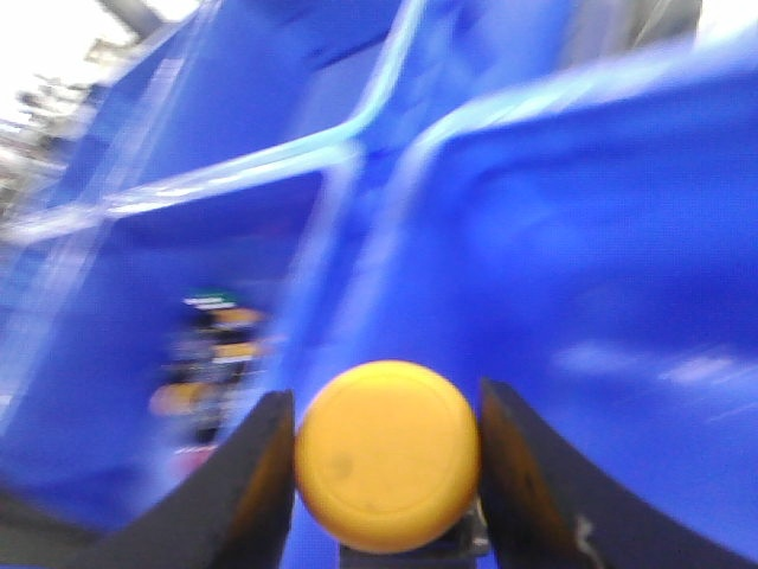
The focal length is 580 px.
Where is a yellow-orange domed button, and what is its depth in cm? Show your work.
Location: (387, 441)
Edges: (295, 457), (479, 457)
Size in the image = 479 − 295 = 184 px
Actual size ≈ 3.4 cm
Distance = focal length × actual size / size in the image = 580 × 3.4 / 184 = 10.7 cm
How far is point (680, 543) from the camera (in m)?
0.06
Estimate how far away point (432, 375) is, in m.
0.12
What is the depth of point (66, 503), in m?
0.60
